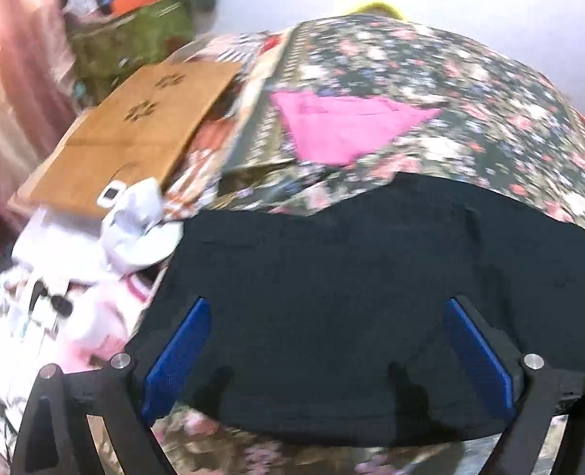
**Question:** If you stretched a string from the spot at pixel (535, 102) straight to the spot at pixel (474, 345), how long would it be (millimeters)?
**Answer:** 700

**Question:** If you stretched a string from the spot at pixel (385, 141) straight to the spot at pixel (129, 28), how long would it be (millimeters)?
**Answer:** 1301

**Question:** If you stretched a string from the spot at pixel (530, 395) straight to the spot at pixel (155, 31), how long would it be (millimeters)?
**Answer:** 1543

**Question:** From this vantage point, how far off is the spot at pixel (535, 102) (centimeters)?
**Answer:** 45.2

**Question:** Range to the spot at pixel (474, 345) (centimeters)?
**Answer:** 7.7

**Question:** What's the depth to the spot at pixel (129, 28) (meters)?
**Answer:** 0.951

